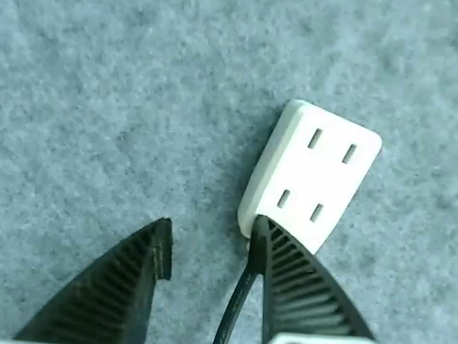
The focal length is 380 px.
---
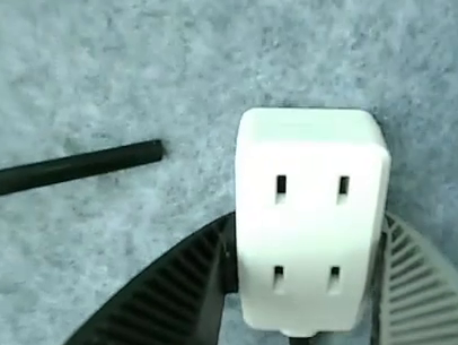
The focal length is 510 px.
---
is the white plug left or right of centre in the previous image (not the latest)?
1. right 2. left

1

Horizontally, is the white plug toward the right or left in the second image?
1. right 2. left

1

